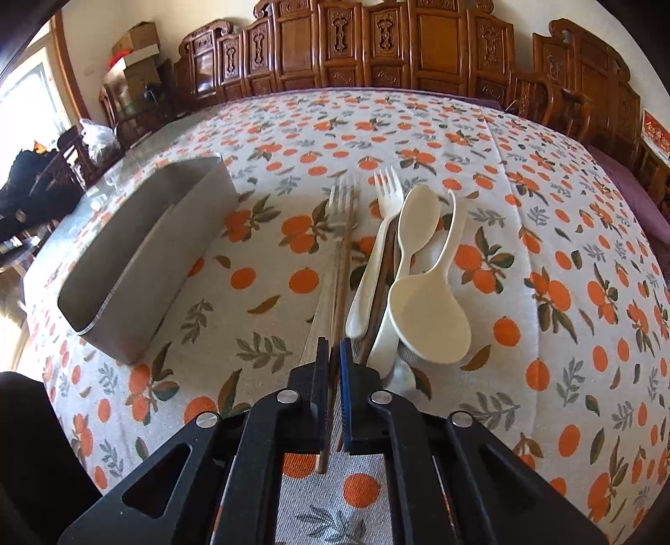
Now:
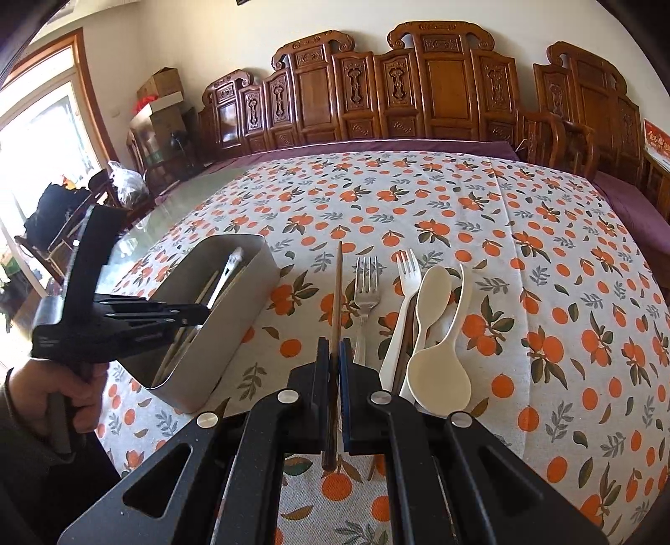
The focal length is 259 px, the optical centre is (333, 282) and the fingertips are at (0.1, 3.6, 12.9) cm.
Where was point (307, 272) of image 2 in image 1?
[270, 195]
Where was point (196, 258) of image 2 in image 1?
[149, 190]
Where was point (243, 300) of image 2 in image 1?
[191, 226]
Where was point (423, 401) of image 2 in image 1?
[410, 342]
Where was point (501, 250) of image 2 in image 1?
[494, 184]
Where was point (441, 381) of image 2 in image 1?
[432, 320]
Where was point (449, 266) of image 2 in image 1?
[436, 192]
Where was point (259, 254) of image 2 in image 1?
[213, 172]
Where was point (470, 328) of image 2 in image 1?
[463, 260]
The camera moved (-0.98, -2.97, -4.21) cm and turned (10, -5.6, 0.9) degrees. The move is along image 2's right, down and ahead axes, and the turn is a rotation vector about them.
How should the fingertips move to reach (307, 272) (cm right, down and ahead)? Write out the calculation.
Same point in image 1: (270, 195)
Lens distortion: too large to triangulate
Depth ≈ 30.4 cm
Right of the camera = (x − centre x) × depth ÷ focal length = (307 − 333) × 30.4 ÷ 259 = -3.1 cm
Down from the camera = (y − centre y) × depth ÷ focal length = (272 − 282) × 30.4 ÷ 259 = -1.2 cm
From the fingertips = (right, down, depth) − fingertips = (-3.1, -1.2, 30.4) − (0.1, 3.6, 12.9) = (-3.2, -4.8, 17.5) cm
Between the fingers? no
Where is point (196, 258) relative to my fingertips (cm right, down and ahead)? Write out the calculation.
Same point in image 1: (149, 190)
Lens distortion: too large to triangulate
Depth ≈ 31.1 cm
Right of the camera ≈ -18.4 cm
Down from the camera ≈ -3.3 cm
From the fingertips = (right, down, depth) − fingertips = (-18.4, -3.3, 31.1) − (0.1, 3.6, 12.9) = (-18.5, -6.9, 18.2) cm
Between the fingers? no
